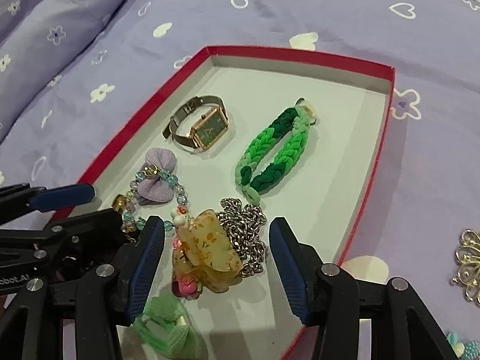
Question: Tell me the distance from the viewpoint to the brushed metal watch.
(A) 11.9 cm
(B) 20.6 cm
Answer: (B)

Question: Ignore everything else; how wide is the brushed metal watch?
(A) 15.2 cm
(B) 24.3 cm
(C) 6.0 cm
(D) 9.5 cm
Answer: (C)

